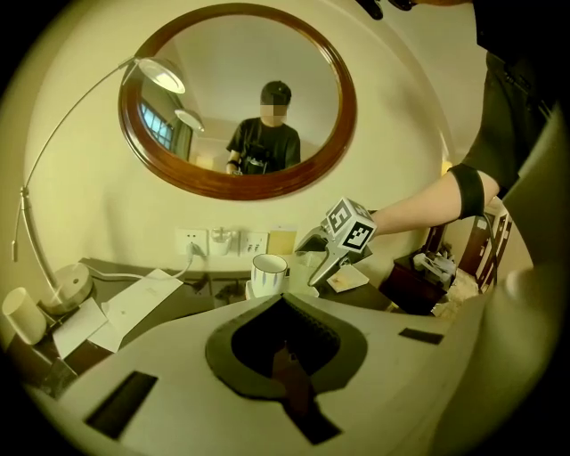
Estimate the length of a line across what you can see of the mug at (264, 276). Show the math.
Real size ≈ 7.1 cm
Opposite edges: (251, 276), (284, 276)
Size in the image = 284 − 251 = 33 px
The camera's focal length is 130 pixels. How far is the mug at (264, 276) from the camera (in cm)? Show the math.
Depth = focal length × real size / size in the image = 130 × 7.1 / 33 = 28.0 cm
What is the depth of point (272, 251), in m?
0.47
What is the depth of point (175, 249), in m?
0.35
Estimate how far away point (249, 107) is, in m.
0.30
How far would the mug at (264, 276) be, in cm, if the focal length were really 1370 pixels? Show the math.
Depth = focal length × real size / size in the image = 1370 × 7.1 / 33 = 294.8 cm
